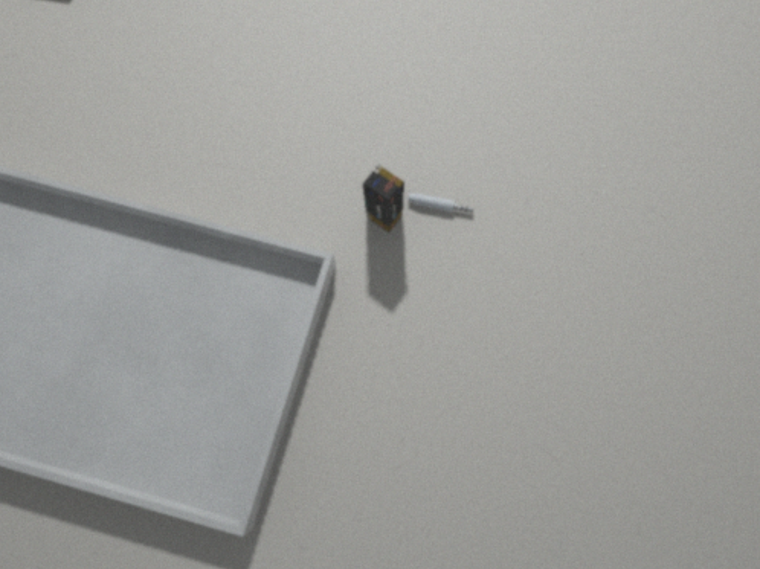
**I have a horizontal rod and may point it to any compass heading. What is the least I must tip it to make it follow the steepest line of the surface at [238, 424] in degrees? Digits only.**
0

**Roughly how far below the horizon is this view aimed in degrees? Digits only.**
75

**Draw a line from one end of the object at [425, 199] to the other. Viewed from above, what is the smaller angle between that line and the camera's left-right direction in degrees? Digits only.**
12

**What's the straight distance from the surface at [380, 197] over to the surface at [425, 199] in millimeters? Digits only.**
58

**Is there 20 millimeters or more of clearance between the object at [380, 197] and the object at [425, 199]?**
no

